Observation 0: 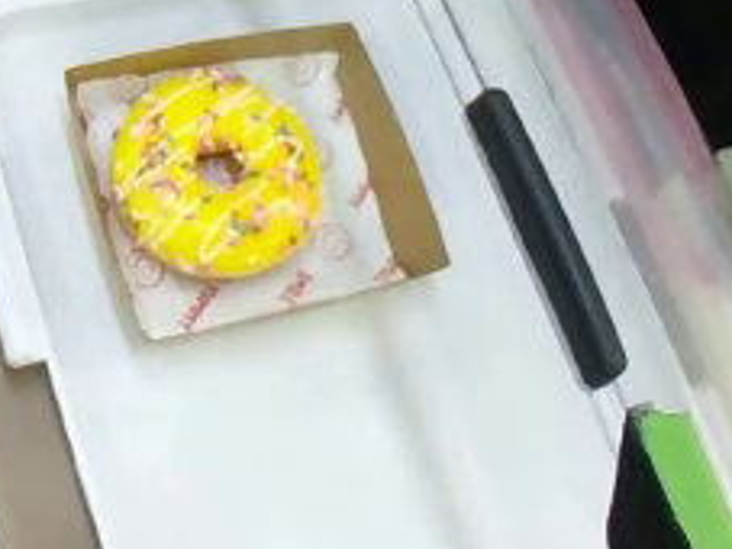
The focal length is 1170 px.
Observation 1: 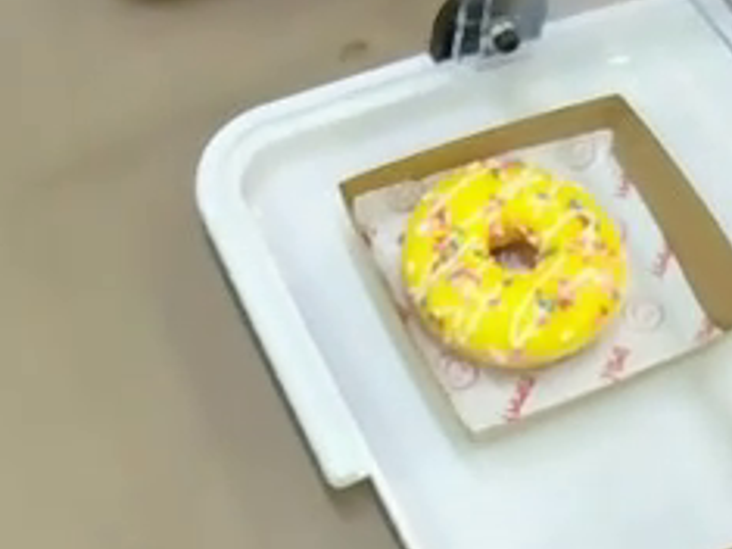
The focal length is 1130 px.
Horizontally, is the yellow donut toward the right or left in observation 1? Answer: right
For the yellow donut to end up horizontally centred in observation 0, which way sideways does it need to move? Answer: right
